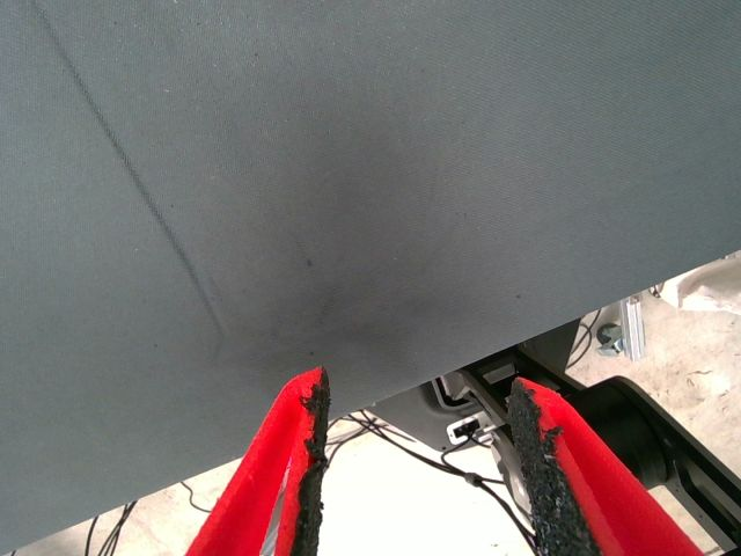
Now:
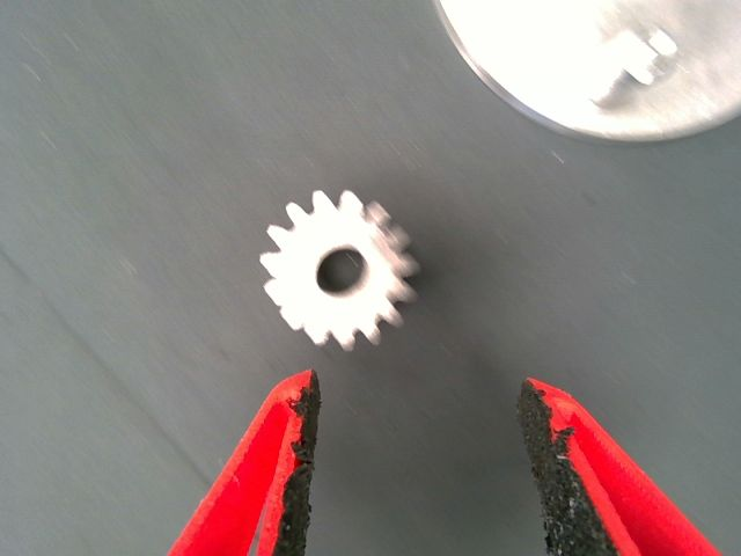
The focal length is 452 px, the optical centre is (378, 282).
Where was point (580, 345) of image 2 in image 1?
[433, 29]
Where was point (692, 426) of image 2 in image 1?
[497, 142]
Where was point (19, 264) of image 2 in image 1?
out of view
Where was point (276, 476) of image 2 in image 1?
on the gripper
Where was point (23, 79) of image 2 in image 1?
out of view
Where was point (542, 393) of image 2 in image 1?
on the gripper
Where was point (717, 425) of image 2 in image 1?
[515, 148]
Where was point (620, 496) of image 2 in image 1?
on the gripper
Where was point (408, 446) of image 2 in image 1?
[257, 64]
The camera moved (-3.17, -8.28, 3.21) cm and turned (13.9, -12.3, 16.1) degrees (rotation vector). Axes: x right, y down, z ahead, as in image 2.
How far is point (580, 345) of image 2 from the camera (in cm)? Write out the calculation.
In image 1: (433, 29)
Lens distortion: small
With the camera's turn undone = (433, 29) rotated by (-13.9, 12.3, -16.1) degrees = (470, 134)
Parallax in y = 134 - 345 = -211 px
Pixels from centre = 134 - 282 = -148 px
Depth = (focal length * move down - pixels from centre * move ahead) / parallax = (452 * (-8.28) - (-148) * 3.21) / (-211) = (-3742.56 - (-475.08)) / (-211) = -3267.48 / (-211) = 15.5 cm
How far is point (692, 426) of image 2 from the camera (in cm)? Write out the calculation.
In image 1: (497, 142)
Lens distortion: small
With the camera's turn undone = (497, 142) rotated by (-13.9, 12.3, -16.1) degrees = (567, 208)
Parallax in y = 208 - 426 = -218 px
Pixels from centre = 208 - 282 = -74 px
Depth = (focal length * move down - pixels from centre * move ahead) / parallax = (452 * (-8.28) - (-74) * 3.21) / (-218) = (-3742.56 - (-237.54)) / (-218) = -3505.02 / (-218) = 16.1 cm
